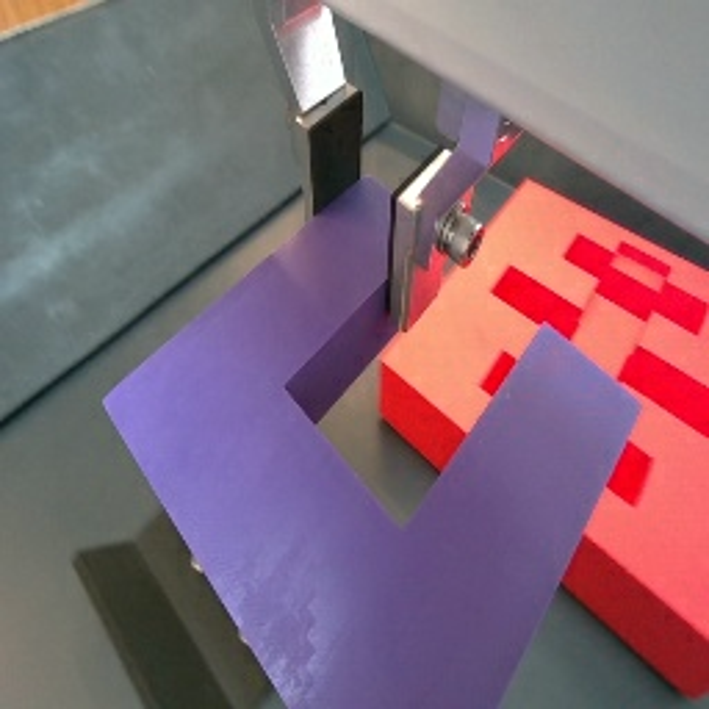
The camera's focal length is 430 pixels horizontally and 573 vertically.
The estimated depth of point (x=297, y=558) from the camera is 9.8 centimetres.
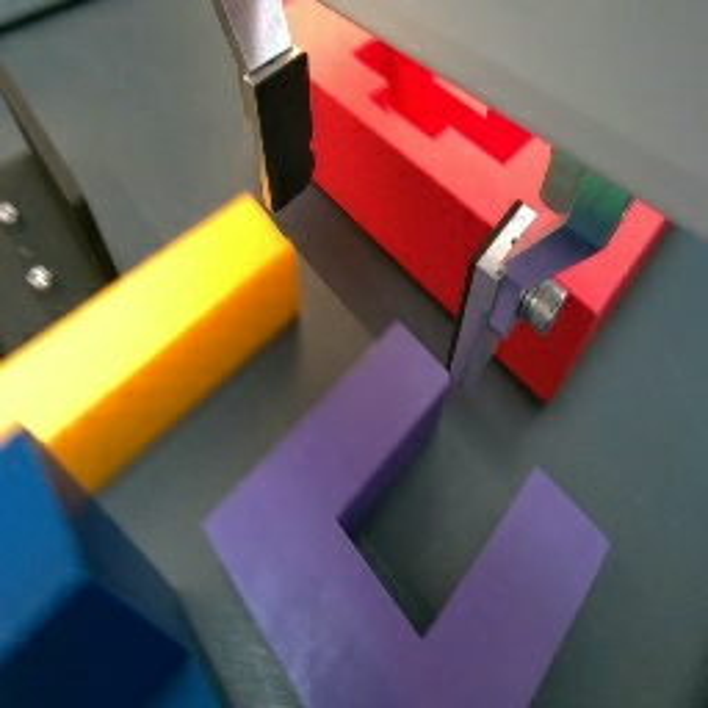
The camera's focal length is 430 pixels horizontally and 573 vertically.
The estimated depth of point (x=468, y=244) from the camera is 19.4 centimetres.
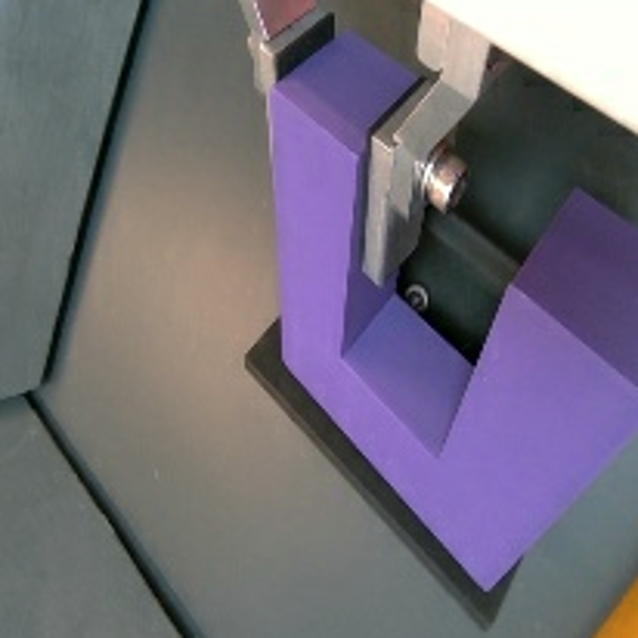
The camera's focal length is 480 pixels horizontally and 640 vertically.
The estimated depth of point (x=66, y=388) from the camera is 32.3 centimetres.
